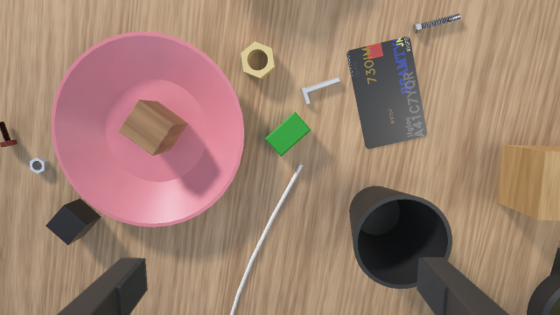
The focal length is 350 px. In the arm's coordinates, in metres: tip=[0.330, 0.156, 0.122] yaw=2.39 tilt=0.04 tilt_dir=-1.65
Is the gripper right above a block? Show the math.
Block: at (288, 134)
Going straight down, the gripper lands at: (287, 168)
Error right in the image ≈ 0.000 m
Error up in the image ≈ 0.032 m
Image right, in the arm's axes = (cos(yaw), sin(yaw)) = (cos(2.39), sin(2.39)) = (-0.731, 0.683)
Image up, in the arm's axes = (-sin(yaw), cos(yaw)) = (-0.683, -0.731)
Move = error right · image right + error up · image up = 0.000 · (-0.731, 0.683) + 0.032 · (-0.683, -0.731) = (-0.022, -0.023) m
Target = tip + move = (0.330, 0.156) + (-0.022, -0.023) = (0.308, 0.133) m
Distance to move = √((-0.022)² + (-0.023)²) = 0.032 m
Lined up (within 0.02 m)? 0.032 ≥ 0.02, so no
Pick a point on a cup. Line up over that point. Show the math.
Cup: at (396, 234)
Going straight down, the gripper lands at: (287, 168)
Error right in the image ≈ 0.094 m
Error up in the image ≈ -0.055 m
Image right, in the arm's axes = (cos(yaw), sin(yaw)) = (cos(2.39), sin(2.39)) = (-0.731, 0.683)
Image up, in the arm's axes = (-sin(yaw), cos(yaw)) = (-0.683, -0.731)
Move = error right · image right + error up · image up = 0.094 · (-0.731, 0.683) + (-0.055) · (-0.683, -0.731) = (-0.031, 0.104) m
Target = tip + move = (0.330, 0.156) + (-0.031, 0.104) = (0.299, 0.260) m
Distance to move = √((-0.031)² + 0.104²) = 0.109 m
Lined up before the move (within 0.02 m)? 0.109 ≥ 0.02, so no
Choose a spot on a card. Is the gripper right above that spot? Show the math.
Card: at (387, 93)
Going straight down, the gripper lands at: (287, 168)
Error right in the image ≈ 0.085 m
Error up in the image ≈ 0.066 m
Image right, in the arm's axes = (cos(yaw), sin(yaw)) = (cos(2.39), sin(2.39)) = (-0.731, 0.683)
Image up, in the arm's axes = (-sin(yaw), cos(yaw)) = (-0.683, -0.731)
Move = error right · image right + error up · image up = 0.085 · (-0.731, 0.683) + 0.066 · (-0.683, -0.731) = (-0.107, 0.010) m
Target = tip + move = (0.330, 0.156) + (-0.107, 0.010) = (0.223, 0.166) m
Distance to move = √((-0.107)² + 0.010²) = 0.107 m
Lined up (within 0.02 m)? 0.107 ≥ 0.02, so no
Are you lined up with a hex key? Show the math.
Hex key: at (318, 87)
Going straight down, the gripper lands at: (287, 168)
Error right in the image ≈ 0.026 m
Error up in the image ≈ 0.071 m
Image right, in the arm's axes = (cos(yaw), sin(yaw)) = (cos(2.39), sin(2.39)) = (-0.731, 0.683)
Image up, in the arm's axes = (-sin(yaw), cos(yaw)) = (-0.683, -0.731)
Move = error right · image right + error up · image up = 0.026 · (-0.731, 0.683) + 0.071 · (-0.683, -0.731) = (-0.067, -0.034) m
Target = tip + move = (0.330, 0.156) + (-0.067, -0.034) = (0.263, 0.122) m
Distance to move = √((-0.067)² + (-0.034)²) = 0.075 m
Lined up (within 0.02 m)? 0.075 ≥ 0.02, so no
